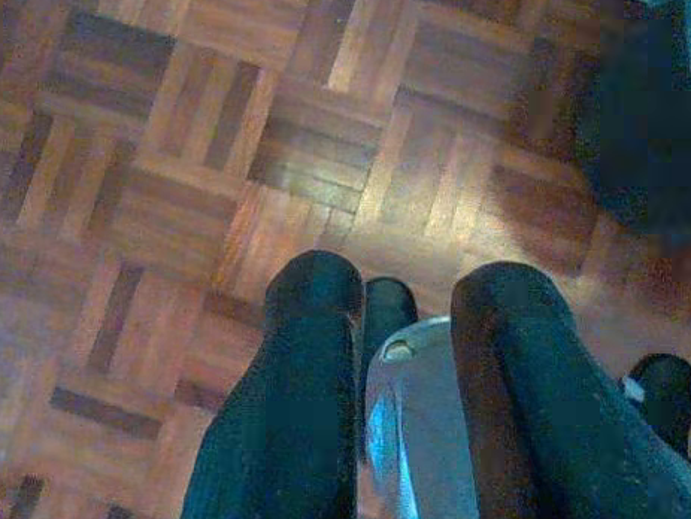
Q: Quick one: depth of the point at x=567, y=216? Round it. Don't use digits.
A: Sixty-two centimetres.
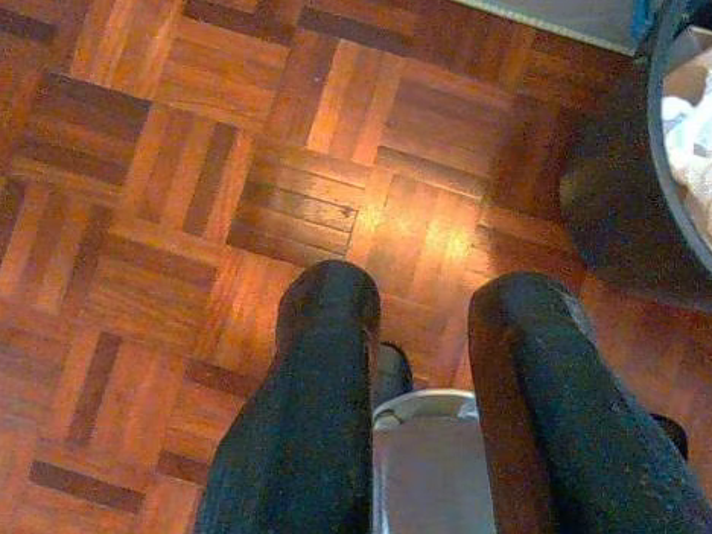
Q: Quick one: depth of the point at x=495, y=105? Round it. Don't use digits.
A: Sixty-five centimetres.
